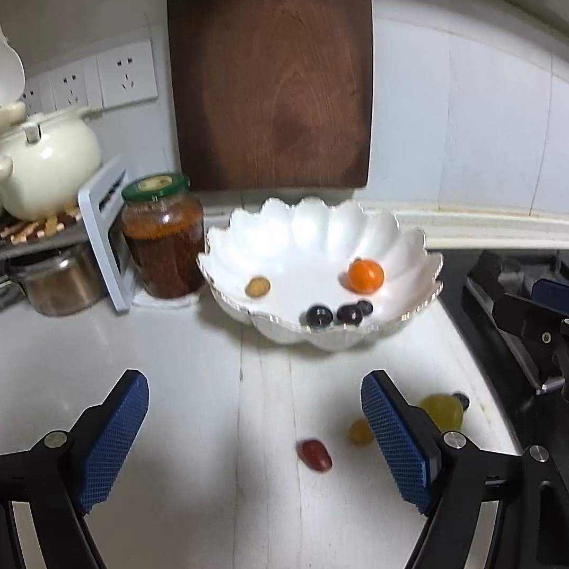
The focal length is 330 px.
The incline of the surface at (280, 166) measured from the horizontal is 88 deg.
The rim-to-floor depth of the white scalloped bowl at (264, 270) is 2.4 inches.
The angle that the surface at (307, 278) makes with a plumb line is 88 deg.
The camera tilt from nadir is 53 deg.
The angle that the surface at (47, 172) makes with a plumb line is 4 deg.
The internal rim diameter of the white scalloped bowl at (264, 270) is 10.6 inches.
